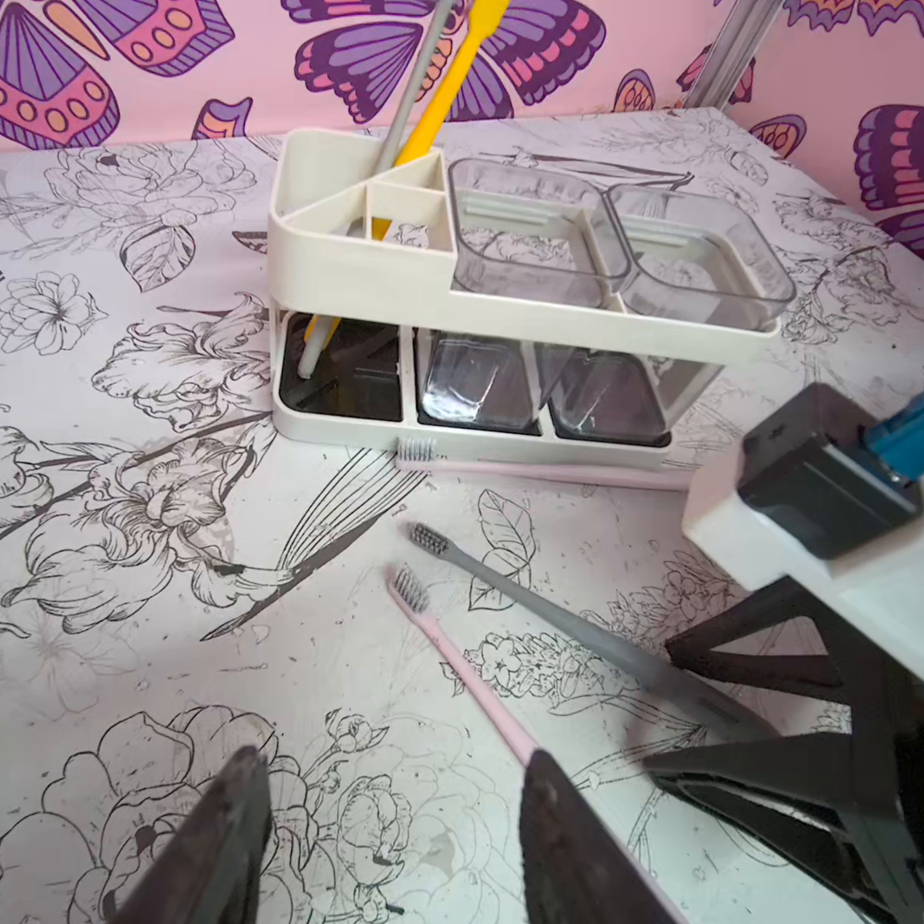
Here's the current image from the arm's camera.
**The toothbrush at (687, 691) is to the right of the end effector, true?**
yes

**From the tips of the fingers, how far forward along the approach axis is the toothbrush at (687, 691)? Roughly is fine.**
11 cm or so.

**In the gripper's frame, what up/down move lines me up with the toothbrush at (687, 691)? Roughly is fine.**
Shift 10 cm down.

